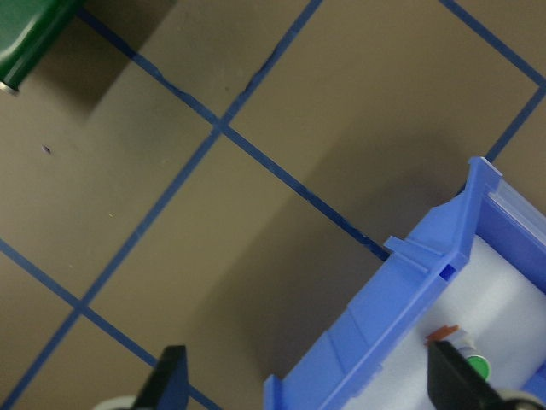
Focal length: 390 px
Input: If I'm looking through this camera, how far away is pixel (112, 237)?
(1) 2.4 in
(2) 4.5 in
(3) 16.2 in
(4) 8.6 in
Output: 3
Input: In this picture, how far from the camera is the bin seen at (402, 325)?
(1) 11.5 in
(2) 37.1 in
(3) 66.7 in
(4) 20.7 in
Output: 1
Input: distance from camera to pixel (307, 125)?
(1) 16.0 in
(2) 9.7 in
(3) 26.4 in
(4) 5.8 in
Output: 1
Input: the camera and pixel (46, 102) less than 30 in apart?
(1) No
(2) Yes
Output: 2
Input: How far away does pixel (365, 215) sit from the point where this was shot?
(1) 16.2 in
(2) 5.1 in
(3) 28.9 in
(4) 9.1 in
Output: 1
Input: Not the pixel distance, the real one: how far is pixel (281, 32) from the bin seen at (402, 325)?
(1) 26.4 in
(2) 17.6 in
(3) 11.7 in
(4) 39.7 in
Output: 3
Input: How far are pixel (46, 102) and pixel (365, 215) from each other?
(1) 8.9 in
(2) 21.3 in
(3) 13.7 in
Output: 3
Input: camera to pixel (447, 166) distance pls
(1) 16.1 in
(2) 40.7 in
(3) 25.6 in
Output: 1
